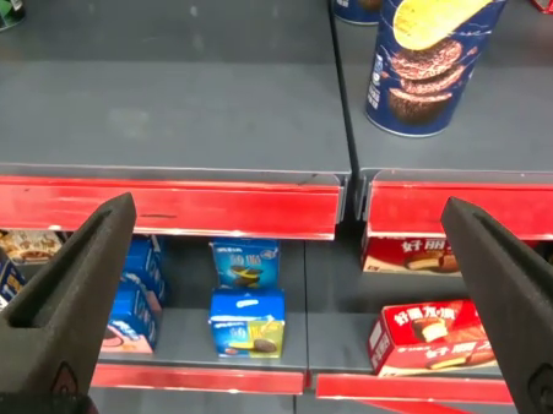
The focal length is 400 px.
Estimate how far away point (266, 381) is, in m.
0.622
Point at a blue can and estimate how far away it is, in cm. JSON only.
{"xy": [434, 31], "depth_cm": 23.4}
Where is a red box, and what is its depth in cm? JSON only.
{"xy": [427, 338], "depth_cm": 51.4}
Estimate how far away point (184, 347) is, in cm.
63.3
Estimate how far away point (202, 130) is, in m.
0.303
